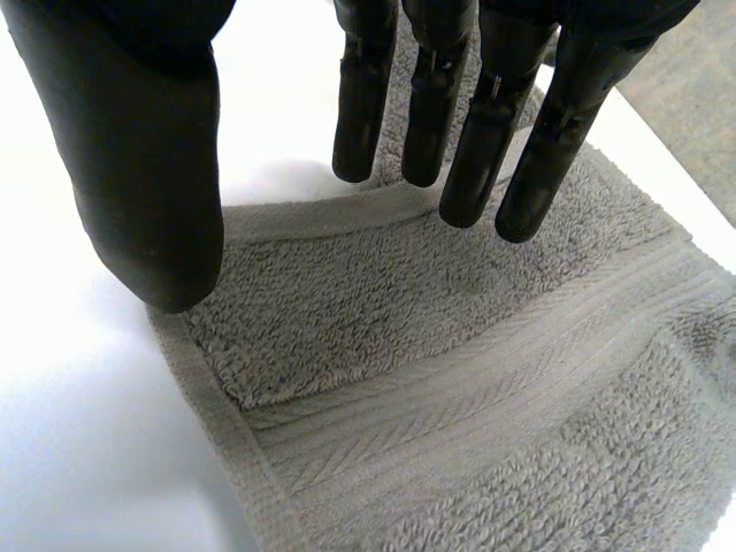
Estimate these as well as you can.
Q: Is it the spot at x=722, y=110 or the spot at x=641, y=93 that's closer to the camera?
A) the spot at x=722, y=110
B) the spot at x=641, y=93
A: A) the spot at x=722, y=110
Q: Give me the range from the camera to the spot at x=651, y=112.
A) 781 mm
B) 3091 mm
C) 1954 mm
D) 1236 mm
A: A) 781 mm
Q: Tell me the distance from the camera to the spot at x=713, y=132.
A) 3130 mm
B) 1892 mm
C) 1144 mm
D) 692 mm
A: D) 692 mm
